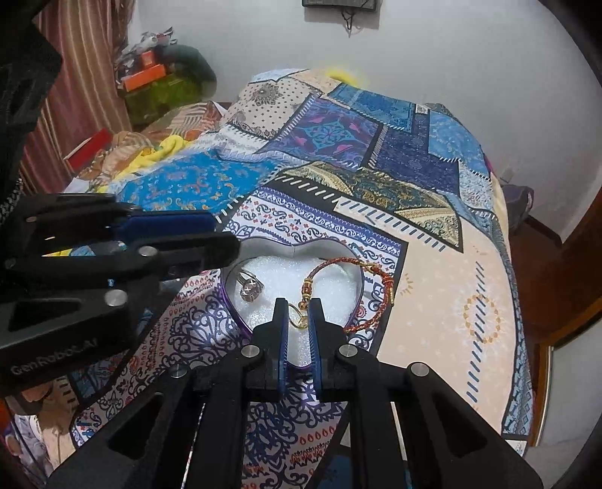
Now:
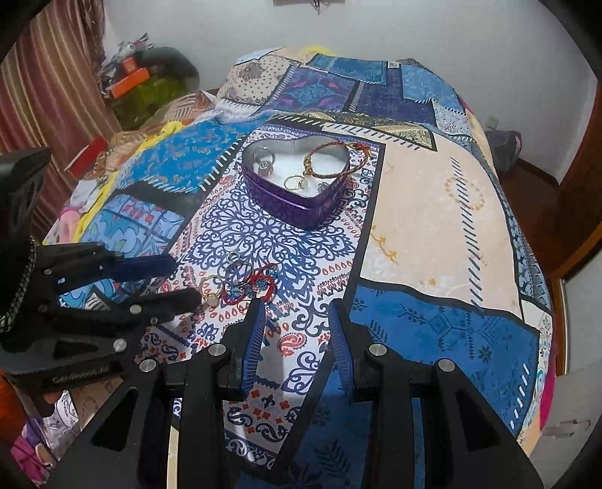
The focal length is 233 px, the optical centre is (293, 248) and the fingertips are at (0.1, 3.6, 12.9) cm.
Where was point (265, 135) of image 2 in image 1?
[262, 209]
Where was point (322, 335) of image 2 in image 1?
out of view
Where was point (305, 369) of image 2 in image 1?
out of view
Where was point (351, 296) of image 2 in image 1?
[324, 467]
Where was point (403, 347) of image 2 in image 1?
out of view
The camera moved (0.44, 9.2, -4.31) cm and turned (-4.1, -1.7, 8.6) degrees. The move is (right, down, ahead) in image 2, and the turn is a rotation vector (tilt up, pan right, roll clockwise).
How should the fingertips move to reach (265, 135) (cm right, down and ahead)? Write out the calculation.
Match in image 1: (262, 209)
Lens distortion: too large to triangulate
Estimated depth ≈ 27.3 cm
Right of the camera ≈ -3.6 cm
Down from the camera ≈ -14.6 cm
From the fingertips = (right, down, depth) - fingertips = (-3.6, -14.6, 27.3) - (0.1, 3.6, 12.9) = (-3.7, -18.2, 14.4) cm
If I closed now, would that point be between the fingertips? no
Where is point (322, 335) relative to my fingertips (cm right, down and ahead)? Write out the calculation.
Match in image 1: out of view, so can't triangulate
Estimated depth ≈ 12.9 cm
Right of the camera ≈ 1.7 cm
Down from the camera ≈ 5.1 cm
From the fingertips = (right, down, depth) - fingertips = (1.7, 5.1, 12.9) - (0.1, 3.6, 12.9) = (1.6, 1.5, 0.0) cm
If I closed now, would that point be between the fingertips? maybe
